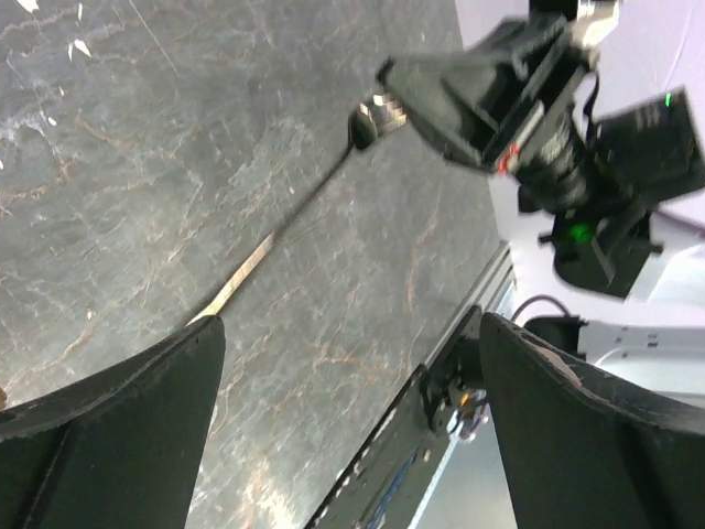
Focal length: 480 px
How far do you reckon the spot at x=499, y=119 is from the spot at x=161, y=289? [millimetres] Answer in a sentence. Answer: The 3D distance between the spot at x=499, y=119 and the spot at x=161, y=289 comes to 223 mm.
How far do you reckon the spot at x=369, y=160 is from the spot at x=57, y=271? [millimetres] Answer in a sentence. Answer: The 3D distance between the spot at x=369, y=160 and the spot at x=57, y=271 comes to 296 mm.
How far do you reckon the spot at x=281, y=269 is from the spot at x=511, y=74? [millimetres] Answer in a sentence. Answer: The 3D distance between the spot at x=281, y=269 and the spot at x=511, y=74 comes to 197 mm.
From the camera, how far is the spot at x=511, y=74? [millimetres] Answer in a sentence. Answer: The spot at x=511, y=74 sits 292 mm from the camera.
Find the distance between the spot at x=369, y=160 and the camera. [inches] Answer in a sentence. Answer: Seen from the camera, the spot at x=369, y=160 lies at a depth of 17.7 in.
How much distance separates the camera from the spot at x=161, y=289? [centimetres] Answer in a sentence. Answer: The camera sees the spot at x=161, y=289 at a depth of 25.8 cm.
